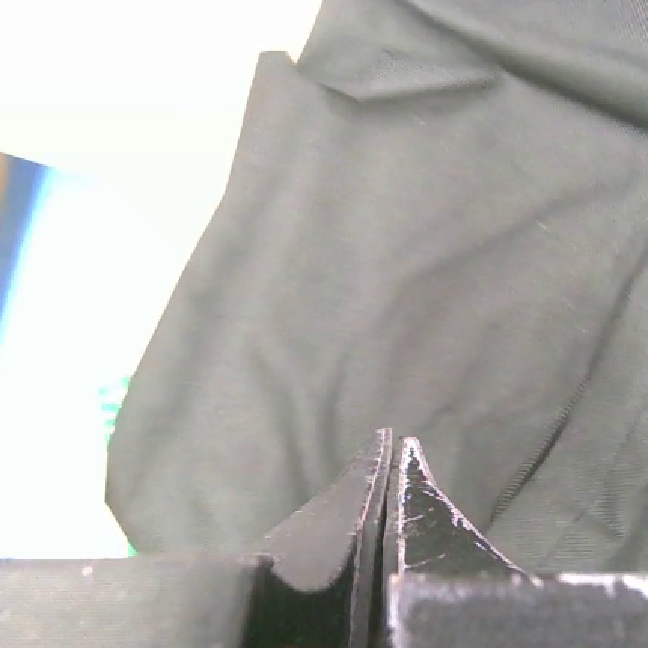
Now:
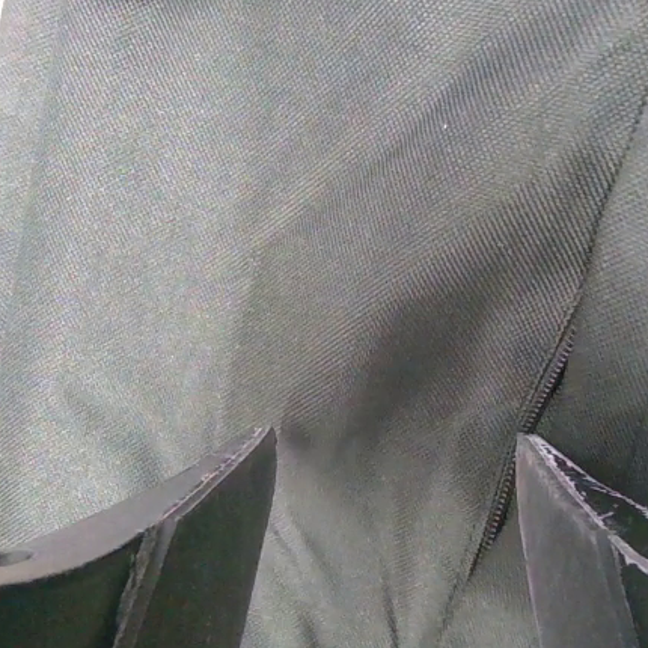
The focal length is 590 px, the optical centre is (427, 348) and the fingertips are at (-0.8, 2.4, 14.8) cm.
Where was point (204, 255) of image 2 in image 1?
[361, 276]
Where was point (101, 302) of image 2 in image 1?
[285, 292]
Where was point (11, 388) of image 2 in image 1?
[208, 338]
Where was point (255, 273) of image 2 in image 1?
[393, 294]
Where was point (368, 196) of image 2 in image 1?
[483, 257]
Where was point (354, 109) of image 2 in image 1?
[483, 205]
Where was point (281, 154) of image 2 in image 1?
[428, 223]
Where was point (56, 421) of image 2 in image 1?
[233, 366]
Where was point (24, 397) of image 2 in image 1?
[216, 345]
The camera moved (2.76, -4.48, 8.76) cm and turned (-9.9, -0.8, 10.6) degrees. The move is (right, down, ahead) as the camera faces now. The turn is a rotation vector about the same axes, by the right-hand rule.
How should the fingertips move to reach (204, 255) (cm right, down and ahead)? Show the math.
Match in image 1: (361, 276)
Lens distortion: small
With the camera's turn undone = (361, 276) rotated by (9.9, 0.8, -10.6) degrees = (345, 183)
Shift in x = 345 - 204 = 141 px
Pixels from centre = 345 - 427 = -82 px
Depth = (focal length · move right - pixels from centre · move ahead) / shift = (590 · 2.76 - (-82) · 8.76) / 141 = (1628.4 - (-718.32)) / 141 = 2346.72 / 141 = 16.6 cm
Right of the camera = (x - centre x) · depth / focal length = (204 - 427) · 16.6 / 590 = -6.3 cm
Down from the camera = (y - centre y) · depth / focal length = (255 - 348) · 16.6 / 590 = -2.6 cm
Offset = (right, down, depth) - fingertips = (-6.3, -2.6, 16.6) - (-0.8, 2.4, 14.8) = (-5.5, -5.0, 1.8) cm
Would closing now pinch that exact spot? no
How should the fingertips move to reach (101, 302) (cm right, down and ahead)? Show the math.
Match in image 1: (285, 292)
Lens distortion: small
With the camera's turn undone = (285, 292) rotated by (9.9, 0.8, -10.6) degrees = (272, 215)
Shift in x = 272 - 101 = 171 px
Pixels from centre = 272 - 427 = -155 px
Depth = (focal length · move right - pixels from centre · move ahead) / shift = (590 · 2.76 - (-155) · 8.76) / 171 = (1628.4 - (-1357.8)) / 171 = 2986.2 / 171 = 17.5 cm
Right of the camera = (x - centre x) · depth / focal length = (101 - 427) · 17.5 / 590 = -9.7 cm
Down from the camera = (y - centre y) · depth / focal length = (302 - 348) · 17.5 / 590 = -1.4 cm
Offset = (right, down, depth) - fingertips = (-9.7, -1.4, 17.5) - (-0.8, 2.4, 14.8) = (-8.9, -3.8, 2.7) cm
Would closing now pinch that exact spot? no
